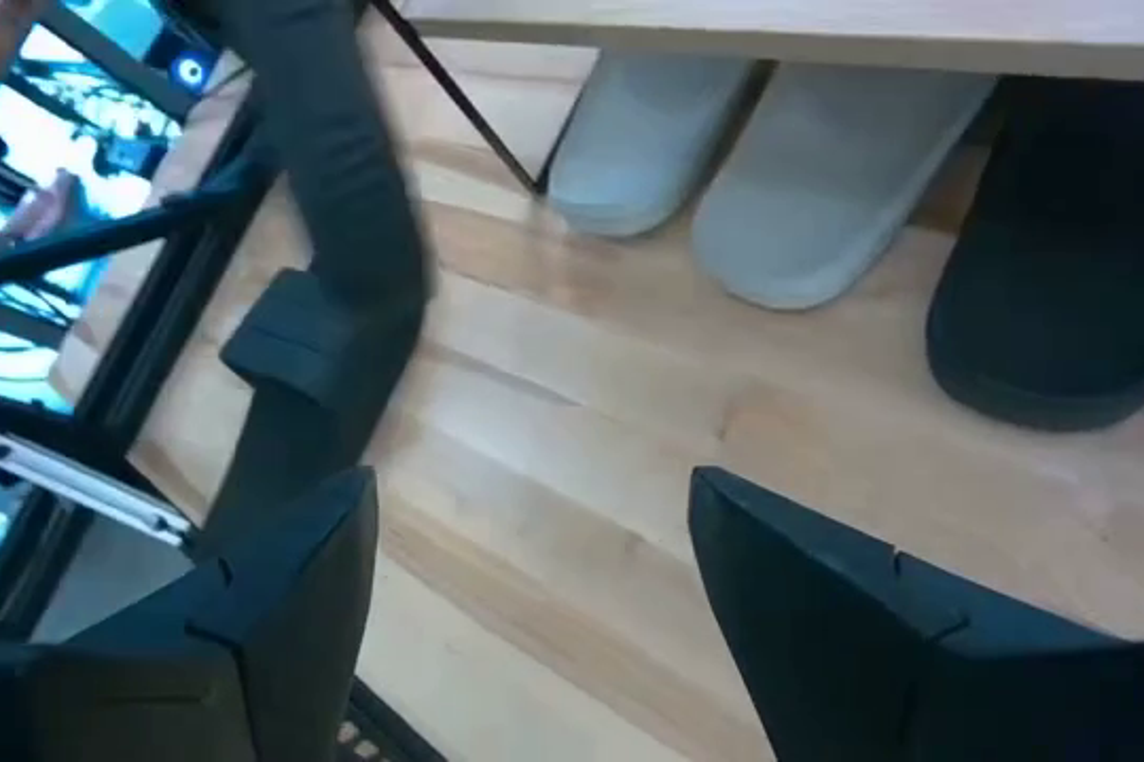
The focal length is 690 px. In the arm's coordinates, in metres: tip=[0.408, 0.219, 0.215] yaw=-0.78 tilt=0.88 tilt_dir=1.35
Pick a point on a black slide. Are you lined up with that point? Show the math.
Black slide: pixel (1047, 320)
Where the gripper would land if lowered straight down: (805, 581)
Offset right in the picture ≈ 0.100 m
Offset up in the picture ≈ 0.088 m
Picture right, in the arm's axes = (cos(yaw), sin(yaw)) = (cos(-0.78), sin(-0.78)) = (0.711, -0.703)
Picture up, in the arm's axes = (-sin(yaw), cos(yaw)) = (0.703, 0.711)
Move = offset right × picture right + offset up × picture up = 0.100 × (0.711, -0.703) + 0.088 × (0.703, 0.711) = (0.133, -0.008) m
Goal = tip + move = (0.408, 0.219) + (0.133, -0.008) = (0.541, 0.211) m
Length of the move = √(0.133² + (-0.008)²) = 0.133 m
Lined up (within 0.02 m)? 0.133 ≥ 0.02, so no
